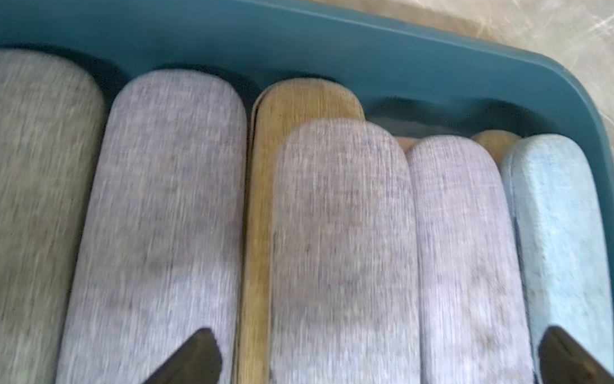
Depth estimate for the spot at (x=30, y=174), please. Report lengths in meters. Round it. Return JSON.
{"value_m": 0.17}
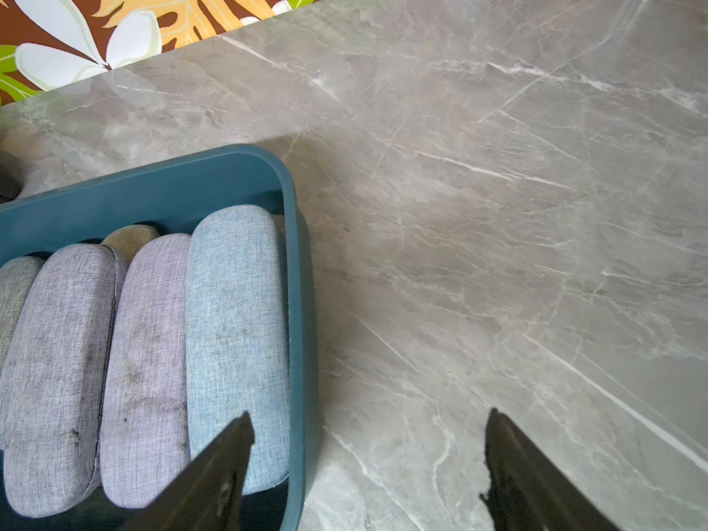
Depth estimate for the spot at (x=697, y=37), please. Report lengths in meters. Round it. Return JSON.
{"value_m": 0.24}
